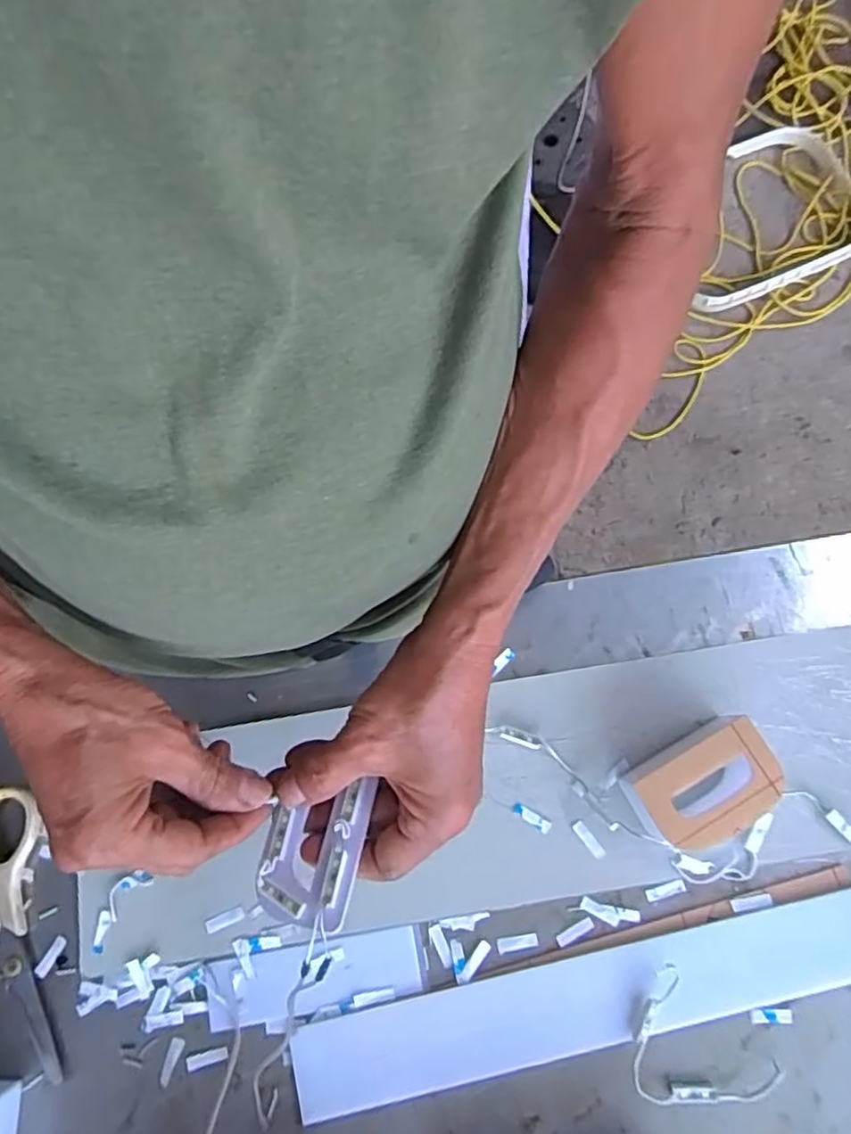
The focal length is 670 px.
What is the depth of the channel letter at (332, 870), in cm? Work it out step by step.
Opposite edges: (367, 777), (325, 936)
True size ≈ 8.3 cm
Apparent size = √((367 − 325)² + (936 − 777)²) = 164 px
Depth = focal length × true size ÷ apparent size = 670 × 8.3 ÷ 164 = 33.9 cm
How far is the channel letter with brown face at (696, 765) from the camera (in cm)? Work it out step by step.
Opposite edges: (643, 827), (770, 749)
True size ≈ 9.3 cm
Apparent size = √((770 − 643)² + (827 − 749)²) = 149 px
Depth = focal length × true size ÷ apparent size = 670 × 9.3 ÷ 149 = 41.8 cm
